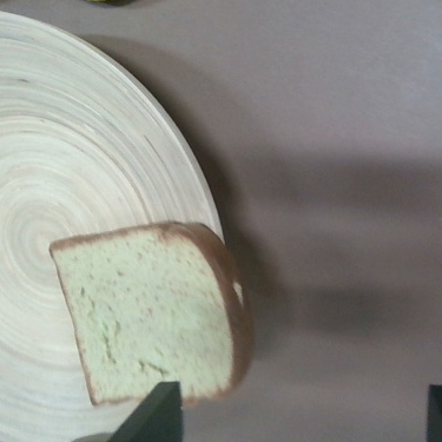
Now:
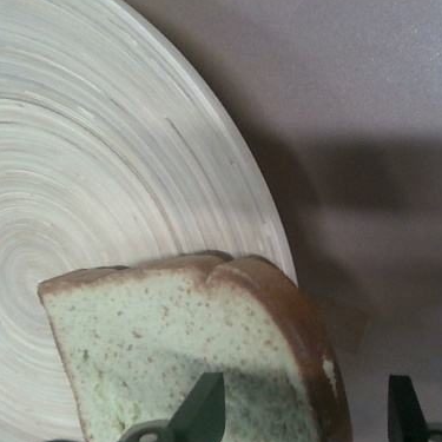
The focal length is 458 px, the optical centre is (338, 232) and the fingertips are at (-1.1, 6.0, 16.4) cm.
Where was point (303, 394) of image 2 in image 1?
[221, 301]
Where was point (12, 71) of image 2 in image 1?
[39, 98]
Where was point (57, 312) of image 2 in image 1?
[63, 263]
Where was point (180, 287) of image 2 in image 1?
[149, 239]
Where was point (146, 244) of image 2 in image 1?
[127, 217]
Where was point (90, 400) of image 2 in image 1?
[84, 323]
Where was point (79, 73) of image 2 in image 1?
[86, 103]
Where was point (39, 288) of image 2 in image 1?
[50, 246]
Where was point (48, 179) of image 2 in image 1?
[59, 172]
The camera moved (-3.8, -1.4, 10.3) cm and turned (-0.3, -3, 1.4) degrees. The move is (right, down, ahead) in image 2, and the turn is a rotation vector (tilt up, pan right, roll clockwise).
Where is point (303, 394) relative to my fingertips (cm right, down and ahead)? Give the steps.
In image 1: (221, 301)
Lens distortion: small
With the camera's turn undone = (221, 301) rotated by (0.3, 3, -1.4) degrees = (248, 300)
Parallax in y = 300 − 394 = -94 px
Pixels from centre = 300 − 232 = 68 px
Depth = (focal length × move down − pixels from centre × move ahead) / parallax = (458 × (-1.4) − 68 × 10.3) / (-94) = (-641.2 − 700.4) / (-94) = -1341.6 / (-94) = 14.3 cm
Right of the camera = (x − centre x) × depth / focal length = (303 − 338) × 14.3 / 458 = -1.1 cm
Down from the camera = (y − centre y) × depth / focal length = (394 − 232) × 14.3 / 458 = 5.1 cm
From the fingertips = (right, down, depth) − fingertips = (-1.1, 5.1, 14.3) − (-1.1, 6.0, 16.4) = (0.0, -0.9, -2.1) cm
Is that point where the fingertips would close? maybe
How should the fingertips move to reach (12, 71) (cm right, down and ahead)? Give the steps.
In image 1: (39, 98)
Lens distortion: small
With the camera's turn undone = (39, 98) rotated by (0.3, 3, -1.4) degrees = (69, 107)
Parallax in x = 69 − 12 = 57 px
Pixels from centre = 69 − 338 = -269 px
Depth = (focal length × move right − pixels from centre × move ahead) / parallax = (458 × (-3.8) − (-269) × 10.3) / 57 = (-1740.4 − (-2770.7)) / 57 = 1030.3 / 57 = 18.1 cm
Right of the camera ≈ -13.1 cm
Down from the camera ≈ -6.5 cm
From the fingertips = (right, down, depth) − fingertips = (-13.1, -6.5, 18.1) − (-1.1, 6.0, 16.4) = (-12.0, -12.5, 1.7) cm
Is that point where the fingertips would close? no
